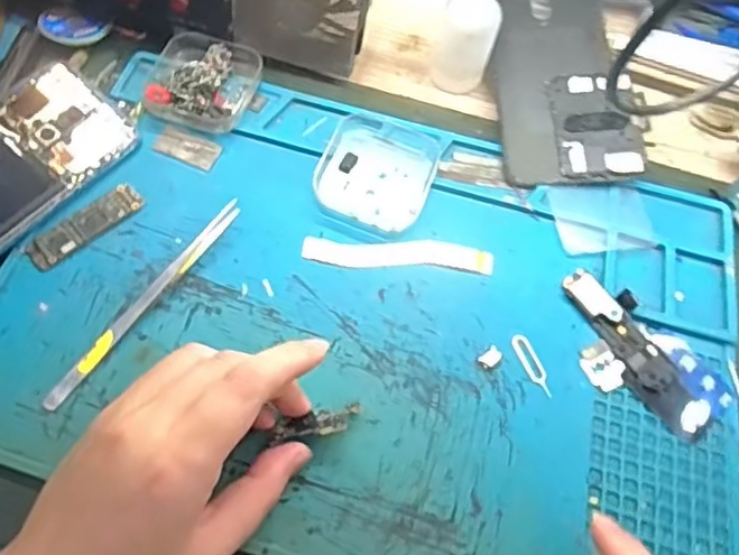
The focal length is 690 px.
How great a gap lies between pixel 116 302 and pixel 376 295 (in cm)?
13.5

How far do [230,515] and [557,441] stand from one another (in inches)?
6.15

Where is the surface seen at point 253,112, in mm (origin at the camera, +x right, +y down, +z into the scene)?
(-72, -102, 410)

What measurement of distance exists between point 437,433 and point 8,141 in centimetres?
27.6

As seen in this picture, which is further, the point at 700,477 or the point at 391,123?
the point at 391,123

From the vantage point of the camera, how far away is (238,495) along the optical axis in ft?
0.992

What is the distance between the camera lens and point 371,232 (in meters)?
0.388

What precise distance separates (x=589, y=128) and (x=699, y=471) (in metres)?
0.188

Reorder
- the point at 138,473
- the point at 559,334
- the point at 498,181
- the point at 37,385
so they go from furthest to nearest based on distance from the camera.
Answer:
the point at 498,181
the point at 559,334
the point at 37,385
the point at 138,473

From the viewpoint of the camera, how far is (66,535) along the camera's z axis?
265 millimetres

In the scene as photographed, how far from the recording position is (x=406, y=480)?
335 millimetres

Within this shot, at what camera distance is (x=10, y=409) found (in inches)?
12.99

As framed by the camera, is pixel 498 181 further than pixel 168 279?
Yes

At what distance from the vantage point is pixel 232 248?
14.75 inches

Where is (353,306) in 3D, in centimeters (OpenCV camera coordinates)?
(-0.9, 1.3, 37.0)

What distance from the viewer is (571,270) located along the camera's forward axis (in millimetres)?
385

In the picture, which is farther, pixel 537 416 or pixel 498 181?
pixel 498 181

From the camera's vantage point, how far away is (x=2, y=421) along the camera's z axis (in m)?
0.328

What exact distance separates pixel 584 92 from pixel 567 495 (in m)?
0.228

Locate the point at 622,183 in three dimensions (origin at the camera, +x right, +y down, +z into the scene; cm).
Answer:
(14.8, -5.7, 41.2)

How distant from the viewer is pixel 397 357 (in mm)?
362

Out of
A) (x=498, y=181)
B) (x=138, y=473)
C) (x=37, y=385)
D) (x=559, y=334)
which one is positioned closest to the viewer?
(x=138, y=473)

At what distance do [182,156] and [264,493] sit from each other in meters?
0.194
